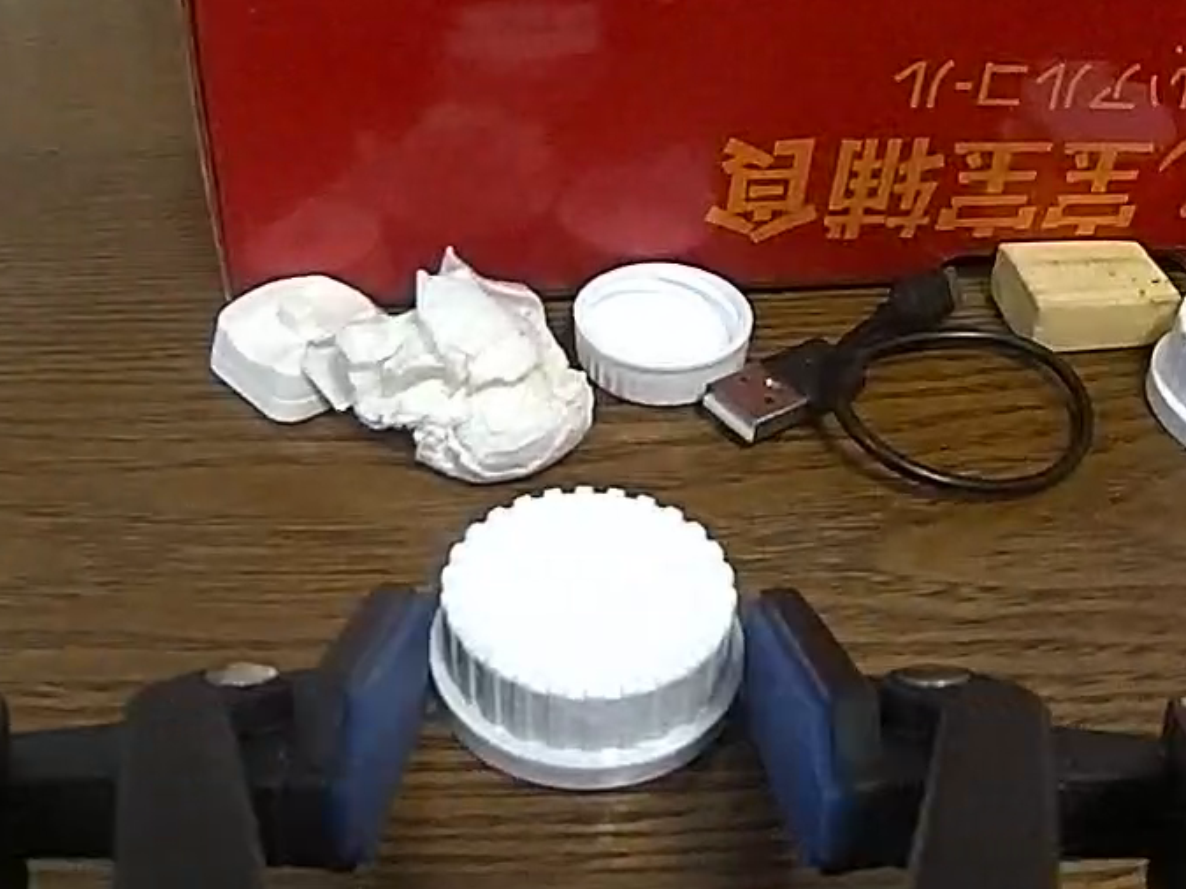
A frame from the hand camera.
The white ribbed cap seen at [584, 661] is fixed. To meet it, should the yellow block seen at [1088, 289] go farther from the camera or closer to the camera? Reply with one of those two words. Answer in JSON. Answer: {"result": "closer"}
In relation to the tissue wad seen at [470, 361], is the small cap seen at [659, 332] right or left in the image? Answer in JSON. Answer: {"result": "right"}
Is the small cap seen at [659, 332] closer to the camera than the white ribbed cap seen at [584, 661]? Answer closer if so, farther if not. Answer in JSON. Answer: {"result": "farther"}
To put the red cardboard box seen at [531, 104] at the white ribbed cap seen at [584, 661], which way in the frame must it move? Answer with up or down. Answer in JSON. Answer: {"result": "down"}
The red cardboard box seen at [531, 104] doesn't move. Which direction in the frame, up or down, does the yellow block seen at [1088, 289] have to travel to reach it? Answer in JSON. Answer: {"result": "up"}
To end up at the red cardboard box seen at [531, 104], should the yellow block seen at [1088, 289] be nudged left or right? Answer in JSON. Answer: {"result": "left"}
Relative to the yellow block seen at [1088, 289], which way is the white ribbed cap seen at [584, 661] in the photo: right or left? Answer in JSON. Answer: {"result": "left"}
